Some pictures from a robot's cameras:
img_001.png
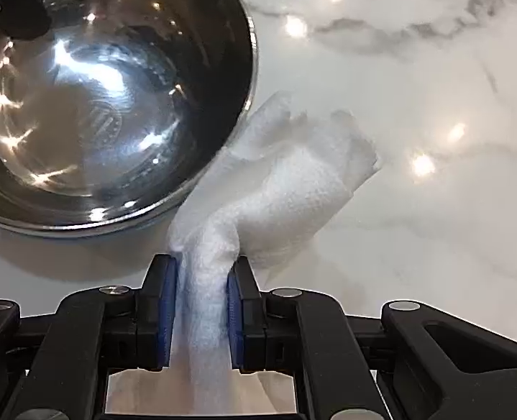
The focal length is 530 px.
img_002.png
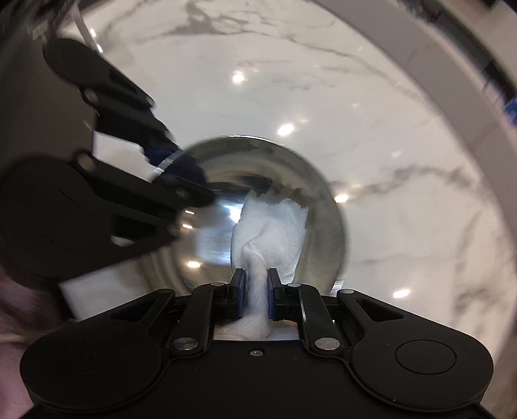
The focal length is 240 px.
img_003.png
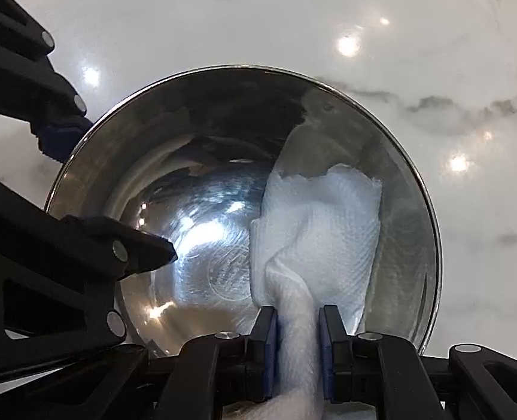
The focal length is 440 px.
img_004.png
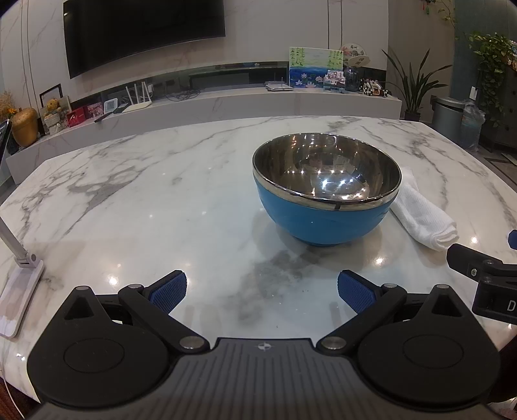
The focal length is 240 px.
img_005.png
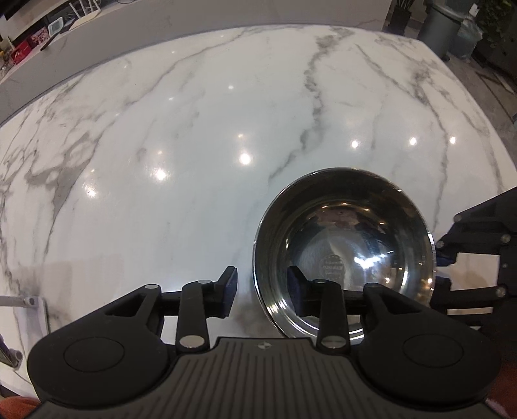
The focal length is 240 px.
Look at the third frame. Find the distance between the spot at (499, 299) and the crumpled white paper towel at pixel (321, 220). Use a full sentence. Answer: The direct distance between the spot at (499, 299) and the crumpled white paper towel at pixel (321, 220) works out to 12.5 centimetres.
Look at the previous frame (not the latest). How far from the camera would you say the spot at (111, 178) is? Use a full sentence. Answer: The depth of the spot at (111, 178) is 35.7 centimetres.
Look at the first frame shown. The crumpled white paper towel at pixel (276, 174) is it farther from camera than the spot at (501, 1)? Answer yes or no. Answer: no
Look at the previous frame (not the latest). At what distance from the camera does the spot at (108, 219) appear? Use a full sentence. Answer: The spot at (108, 219) has a depth from the camera of 26.7 centimetres.
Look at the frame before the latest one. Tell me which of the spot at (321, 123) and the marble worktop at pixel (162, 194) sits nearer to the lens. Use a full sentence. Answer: The spot at (321, 123) and the marble worktop at pixel (162, 194) differ in depth, and the closer of them is the marble worktop at pixel (162, 194).
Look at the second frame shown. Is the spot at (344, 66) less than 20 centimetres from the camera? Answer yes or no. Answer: no
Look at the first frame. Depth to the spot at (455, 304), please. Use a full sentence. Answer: From the lens, the spot at (455, 304) is about 24.7 centimetres away.
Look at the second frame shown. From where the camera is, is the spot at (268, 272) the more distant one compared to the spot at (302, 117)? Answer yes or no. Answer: no
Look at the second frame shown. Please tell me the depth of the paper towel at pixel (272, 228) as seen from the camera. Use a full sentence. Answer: By my estimate, the paper towel at pixel (272, 228) is 15.7 centimetres from the camera.
